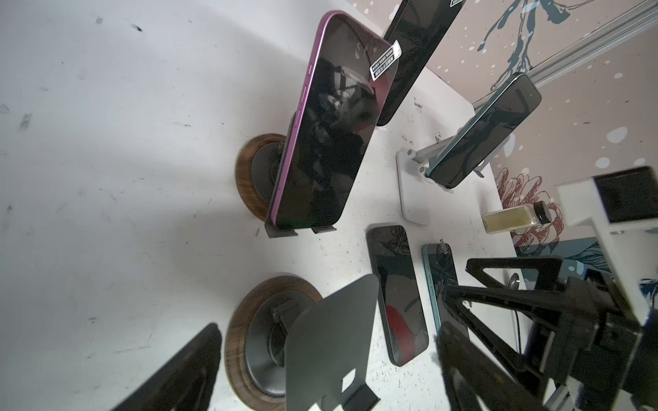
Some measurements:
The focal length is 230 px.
- Forward distance along the gripper's pointing direction, fingertips to the purple phone located at <331, 142> in millimeters?
- 111 millimeters
- How far must the arm move sideways so the gripper is aligned with the purple phone located at <331, 142> in millimeters?
- Right 3 millimeters
